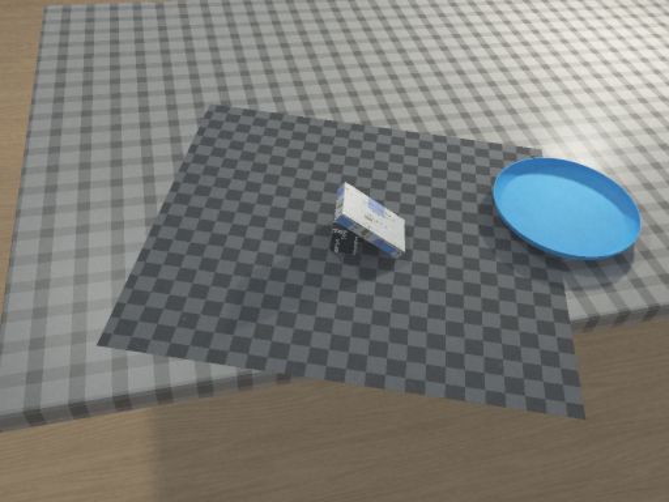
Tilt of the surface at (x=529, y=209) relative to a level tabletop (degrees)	0
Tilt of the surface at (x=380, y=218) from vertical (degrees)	57
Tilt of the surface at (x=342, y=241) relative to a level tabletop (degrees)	89
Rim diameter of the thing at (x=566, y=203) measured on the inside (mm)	188
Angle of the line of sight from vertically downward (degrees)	43
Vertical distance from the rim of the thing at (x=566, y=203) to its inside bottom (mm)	16
